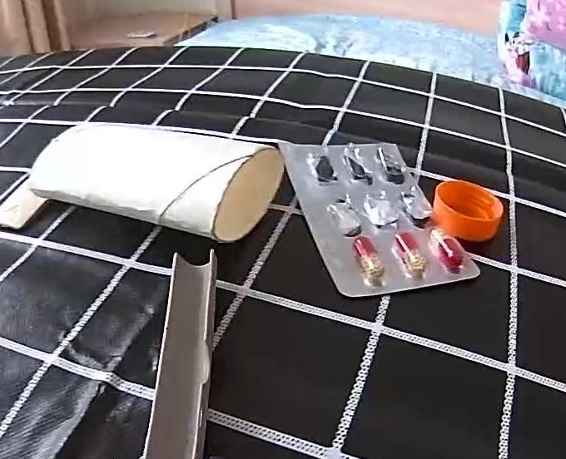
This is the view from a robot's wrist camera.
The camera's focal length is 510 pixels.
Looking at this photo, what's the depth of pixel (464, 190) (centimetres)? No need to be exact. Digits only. 22
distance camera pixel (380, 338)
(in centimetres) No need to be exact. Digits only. 16
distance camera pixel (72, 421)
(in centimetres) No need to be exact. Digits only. 13
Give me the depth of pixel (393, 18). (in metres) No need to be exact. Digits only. 1.72
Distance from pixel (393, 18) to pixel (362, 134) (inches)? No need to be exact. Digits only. 65
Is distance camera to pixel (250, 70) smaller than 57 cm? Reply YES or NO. YES
